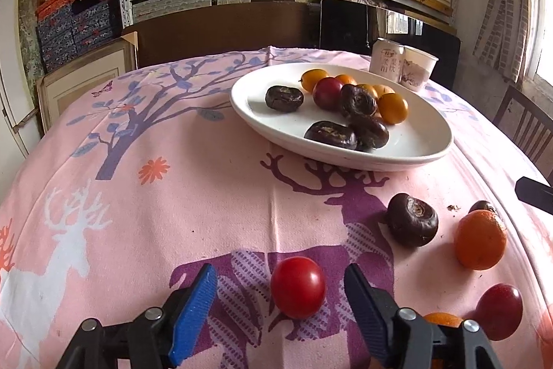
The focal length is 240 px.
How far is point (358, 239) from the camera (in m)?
0.152
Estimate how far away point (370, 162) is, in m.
0.159
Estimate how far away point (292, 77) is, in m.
0.304
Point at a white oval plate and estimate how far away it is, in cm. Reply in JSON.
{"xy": [417, 140], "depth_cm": 22.9}
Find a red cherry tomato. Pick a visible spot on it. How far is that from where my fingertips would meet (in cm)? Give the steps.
Where the fingertips would meet: at (279, 270), depth ≈ 13.1 cm
Red cherry tomato: at (298, 287), depth ≈ 10.3 cm
Forward = object depth - fingertip depth = 10.3 - 13.1 = -2.8 cm
Right of the fingertips ≈ 0.9 cm
Down from the fingertips ≈ 0.1 cm
Distance = √(forward² + right² + down²) = √((-2.8)² + 0.9² + 0.1²) = 2.9 cm
